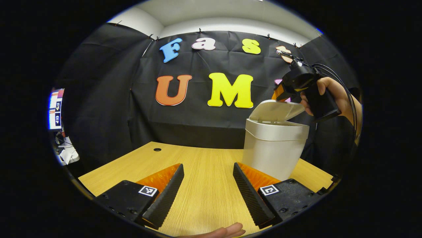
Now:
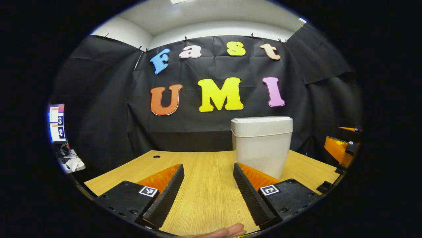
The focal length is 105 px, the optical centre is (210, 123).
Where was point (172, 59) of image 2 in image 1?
[183, 49]
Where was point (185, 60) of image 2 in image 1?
[197, 52]
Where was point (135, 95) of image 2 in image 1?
[140, 82]
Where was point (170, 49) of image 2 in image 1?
[183, 39]
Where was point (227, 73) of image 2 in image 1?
[240, 70]
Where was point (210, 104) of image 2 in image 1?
[219, 99]
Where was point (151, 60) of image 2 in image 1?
[161, 48]
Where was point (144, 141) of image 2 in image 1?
[145, 131]
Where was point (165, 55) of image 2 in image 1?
[176, 44]
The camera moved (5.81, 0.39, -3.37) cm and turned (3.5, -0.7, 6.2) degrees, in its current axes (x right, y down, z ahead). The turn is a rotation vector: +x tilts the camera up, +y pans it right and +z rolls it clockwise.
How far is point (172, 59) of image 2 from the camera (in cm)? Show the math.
Match in image 1: (183, 49)
Lens distortion: too large to triangulate
Depth ≈ 78.1 cm
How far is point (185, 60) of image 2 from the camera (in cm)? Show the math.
Match in image 1: (197, 52)
Lens distortion: too large to triangulate
Depth ≈ 78.5 cm
